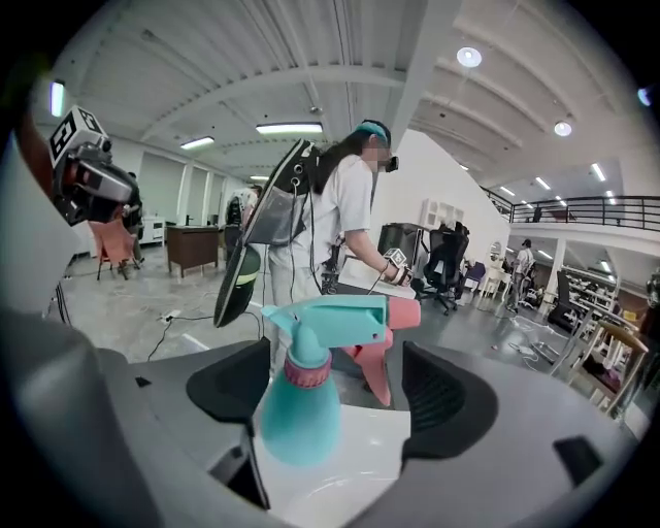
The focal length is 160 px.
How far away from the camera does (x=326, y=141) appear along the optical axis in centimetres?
311.9

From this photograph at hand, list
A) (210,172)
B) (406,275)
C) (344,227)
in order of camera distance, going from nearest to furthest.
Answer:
1. (344,227)
2. (406,275)
3. (210,172)

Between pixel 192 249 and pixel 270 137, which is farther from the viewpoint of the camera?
pixel 270 137

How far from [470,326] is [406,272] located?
80.70 inches

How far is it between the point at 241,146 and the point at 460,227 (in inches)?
216.97

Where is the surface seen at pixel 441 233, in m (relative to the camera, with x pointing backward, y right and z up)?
(-1.831, 1.464, 0.438)

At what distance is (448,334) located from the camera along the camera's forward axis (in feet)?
4.837

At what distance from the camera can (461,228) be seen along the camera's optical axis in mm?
1596

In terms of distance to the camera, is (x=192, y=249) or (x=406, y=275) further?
(x=192, y=249)

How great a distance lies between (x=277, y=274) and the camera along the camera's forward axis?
0.667 metres

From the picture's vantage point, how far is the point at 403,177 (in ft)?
10.885

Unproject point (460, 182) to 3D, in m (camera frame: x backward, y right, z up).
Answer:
(-3.206, 3.429, 2.264)

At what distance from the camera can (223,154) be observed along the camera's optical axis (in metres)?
3.863

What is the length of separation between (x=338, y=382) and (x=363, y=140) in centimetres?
151.4

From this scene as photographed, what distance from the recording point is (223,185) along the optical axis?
5.416 meters

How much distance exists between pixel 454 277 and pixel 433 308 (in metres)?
0.635

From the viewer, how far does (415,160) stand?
320.2 cm

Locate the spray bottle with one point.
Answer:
[297, 402]
